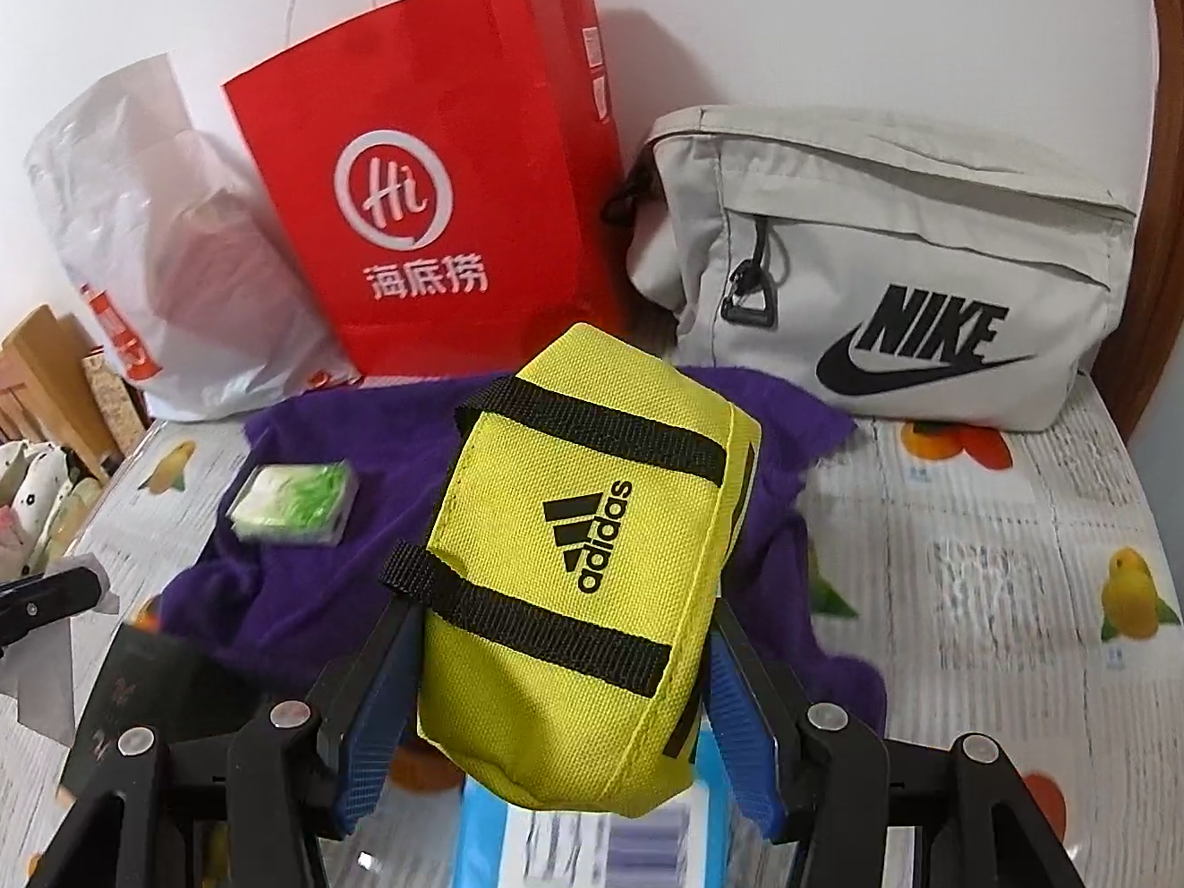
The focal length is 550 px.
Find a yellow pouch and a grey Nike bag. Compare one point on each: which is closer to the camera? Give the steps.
Yellow pouch: at (565, 575), depth: about 11.1 cm
Grey Nike bag: at (907, 268), depth: about 23.8 cm
Depths: 11.1 < 23.8
Closer to the camera: yellow pouch
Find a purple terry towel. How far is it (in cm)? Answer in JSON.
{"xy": [271, 610], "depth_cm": 28.7}
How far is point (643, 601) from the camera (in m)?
0.10
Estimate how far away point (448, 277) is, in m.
0.34
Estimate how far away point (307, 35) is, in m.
0.32
